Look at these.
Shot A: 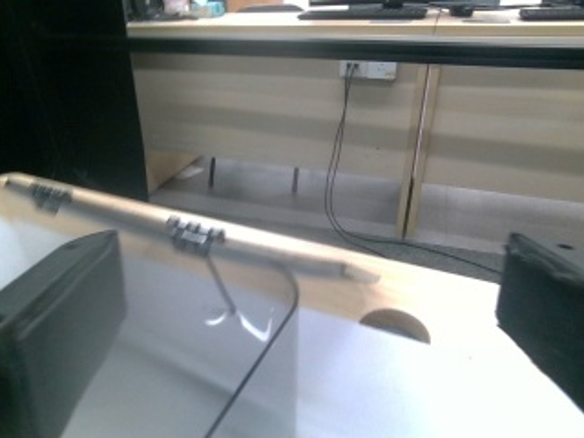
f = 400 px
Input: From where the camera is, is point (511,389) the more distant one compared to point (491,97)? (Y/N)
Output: N
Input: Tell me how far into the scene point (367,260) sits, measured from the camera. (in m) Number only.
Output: 0.351
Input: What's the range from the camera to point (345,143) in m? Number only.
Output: 1.366
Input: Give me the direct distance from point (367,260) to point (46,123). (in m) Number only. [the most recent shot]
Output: 1.326
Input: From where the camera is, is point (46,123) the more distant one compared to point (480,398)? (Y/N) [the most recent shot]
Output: Y
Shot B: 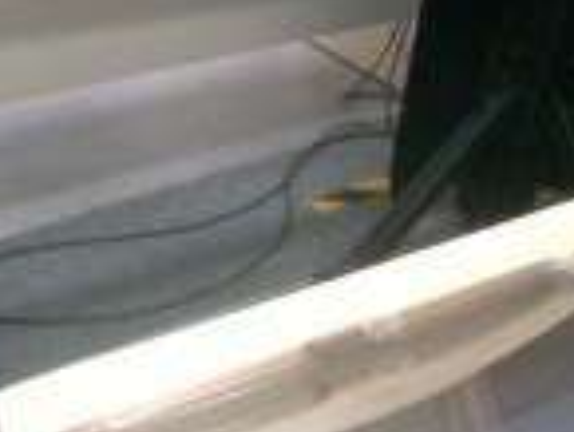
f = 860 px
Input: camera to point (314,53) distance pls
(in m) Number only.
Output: 2.202
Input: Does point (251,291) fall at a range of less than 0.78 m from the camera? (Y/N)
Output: N
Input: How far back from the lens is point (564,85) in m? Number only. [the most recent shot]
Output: 1.400
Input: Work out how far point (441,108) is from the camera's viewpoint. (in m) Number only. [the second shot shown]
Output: 1.414
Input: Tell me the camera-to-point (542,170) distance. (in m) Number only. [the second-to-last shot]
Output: 1.218
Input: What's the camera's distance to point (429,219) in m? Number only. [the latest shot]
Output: 1.536
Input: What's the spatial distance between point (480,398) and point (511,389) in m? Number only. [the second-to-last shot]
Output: 0.020
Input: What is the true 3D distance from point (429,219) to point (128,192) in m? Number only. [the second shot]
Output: 0.560
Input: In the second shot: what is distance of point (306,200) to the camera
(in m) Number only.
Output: 1.677
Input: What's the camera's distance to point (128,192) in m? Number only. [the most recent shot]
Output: 1.631
